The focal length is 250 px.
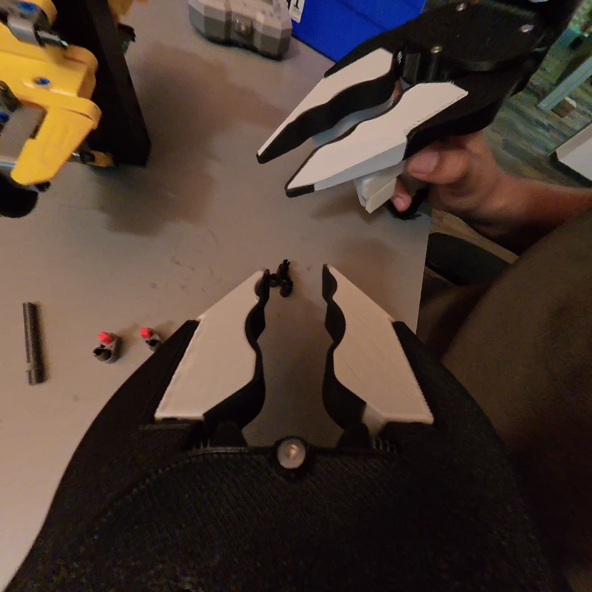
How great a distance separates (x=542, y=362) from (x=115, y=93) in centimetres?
29.0

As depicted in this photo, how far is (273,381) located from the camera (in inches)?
6.11

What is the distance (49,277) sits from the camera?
14.0 cm

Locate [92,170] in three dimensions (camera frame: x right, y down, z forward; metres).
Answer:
(-0.140, -0.086, 0.171)

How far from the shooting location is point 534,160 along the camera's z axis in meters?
2.146

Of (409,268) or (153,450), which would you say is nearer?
(153,450)

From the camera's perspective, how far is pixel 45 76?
0.102 m

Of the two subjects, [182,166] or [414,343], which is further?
[182,166]

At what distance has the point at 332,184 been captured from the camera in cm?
13.7

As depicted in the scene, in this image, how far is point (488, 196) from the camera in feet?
0.713

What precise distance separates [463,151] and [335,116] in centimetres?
8.8

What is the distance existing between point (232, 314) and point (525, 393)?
17.5 centimetres

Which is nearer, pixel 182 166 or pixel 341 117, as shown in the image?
pixel 341 117

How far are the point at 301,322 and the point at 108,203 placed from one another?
0.499 ft

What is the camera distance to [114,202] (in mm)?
168

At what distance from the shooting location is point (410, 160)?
16.0cm

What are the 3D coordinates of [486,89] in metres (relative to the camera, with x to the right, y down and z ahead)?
(0.095, -0.103, 0.124)

